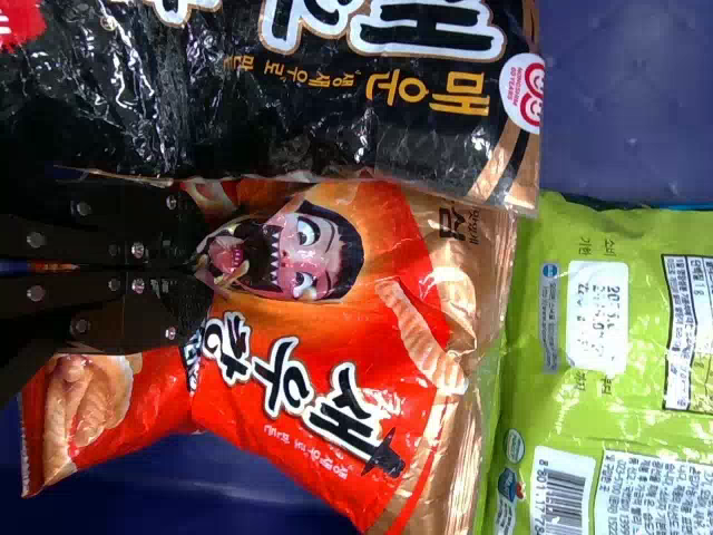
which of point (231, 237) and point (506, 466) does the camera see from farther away point (506, 466)
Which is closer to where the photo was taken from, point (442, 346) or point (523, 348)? point (442, 346)
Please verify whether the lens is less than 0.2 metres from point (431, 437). Yep
